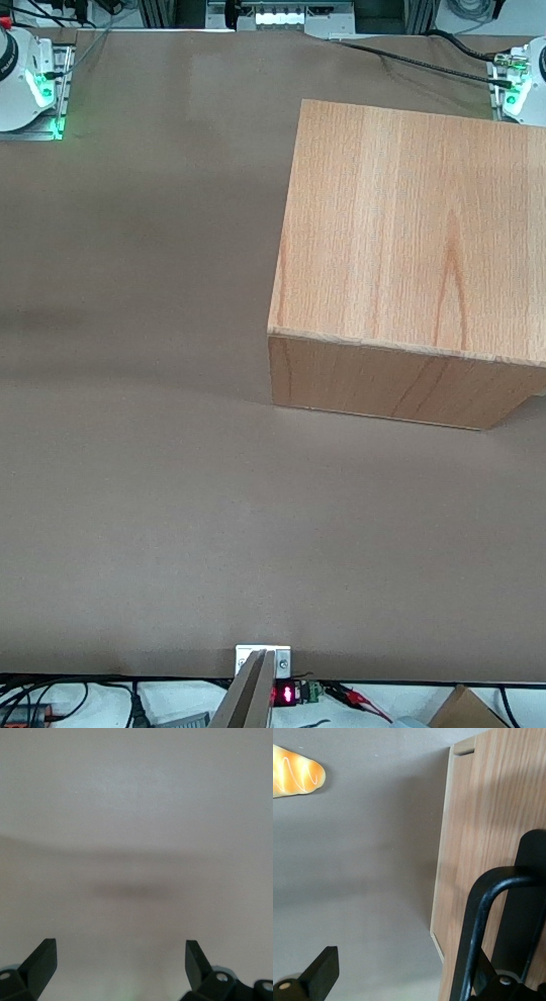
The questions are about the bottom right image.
- the handle bar located at (478, 921) left/right of gripper: right
